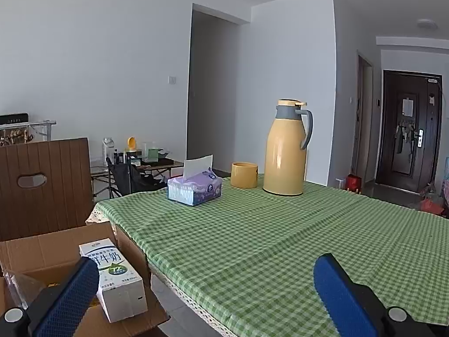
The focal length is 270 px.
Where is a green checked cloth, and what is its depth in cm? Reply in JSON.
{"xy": [241, 253], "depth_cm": 46.6}
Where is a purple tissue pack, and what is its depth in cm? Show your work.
Pixel: (202, 187)
Edge pixels: (168, 195), (221, 183)
Span in the image = √((221 − 168)² + (195 − 183)²) = 54 px
True span ≈ 15.2 cm
Distance from the camera = focal length × true span / span in the image = 270 × 15.2 / 54 = 76.0 cm
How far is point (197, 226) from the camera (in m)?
0.573
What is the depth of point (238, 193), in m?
0.828
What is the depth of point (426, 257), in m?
0.398
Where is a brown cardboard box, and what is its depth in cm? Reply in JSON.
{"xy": [48, 257], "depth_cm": 49.4}
